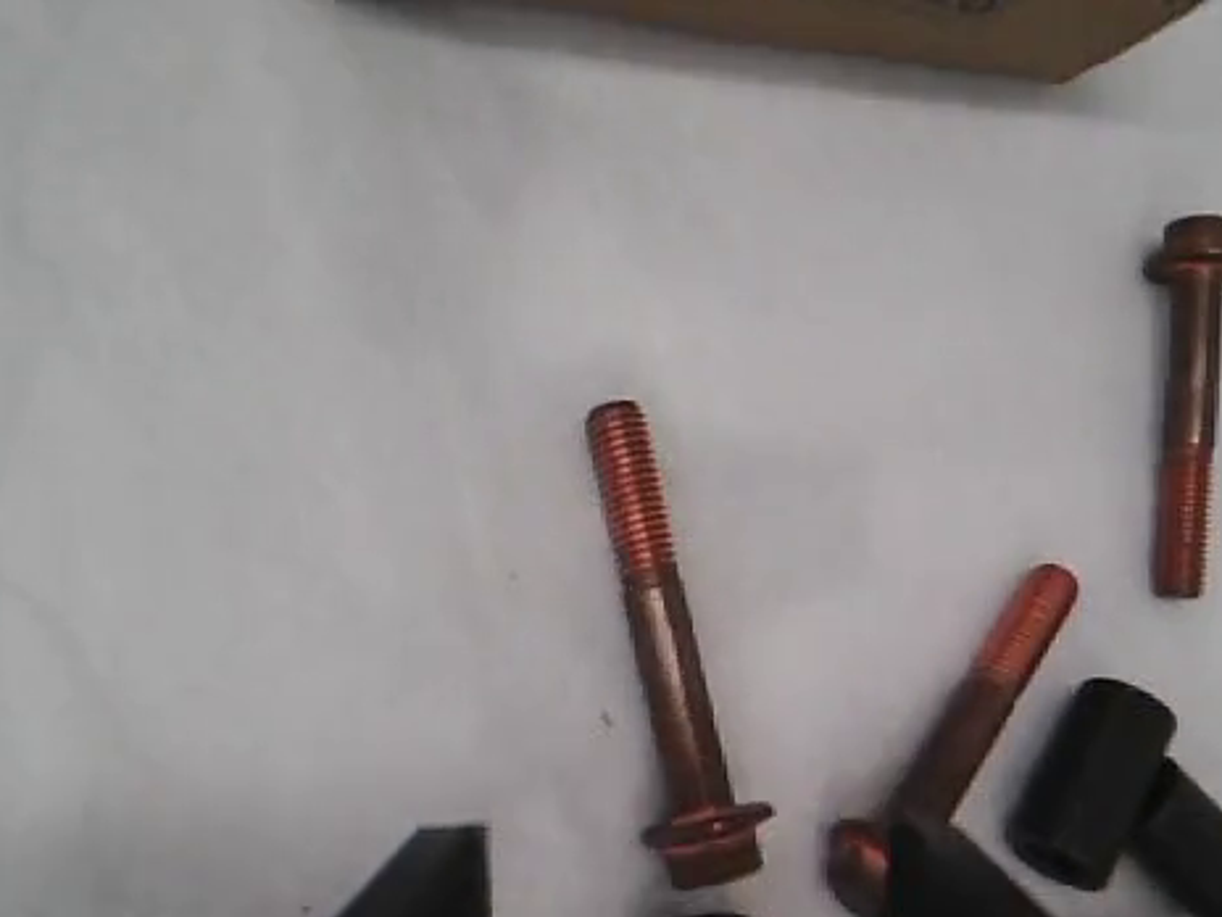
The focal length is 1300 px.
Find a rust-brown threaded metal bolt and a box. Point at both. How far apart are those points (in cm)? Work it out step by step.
Rust-brown threaded metal bolt: pixel (1202, 256), depth ≈ 23.6 cm
Box: pixel (1049, 40), depth ≈ 22.4 cm
Offset in the image plane ≈ 4.6 cm
Depth offset = 23.6 - 22.4 = 1.2 cm
Total distance = √(offset in the image plane² + depth offset²) = √(4.6² + 1.2²) = 4.8 cm
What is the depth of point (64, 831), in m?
0.160
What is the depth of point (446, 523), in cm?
18.4
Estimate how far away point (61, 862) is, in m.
0.159
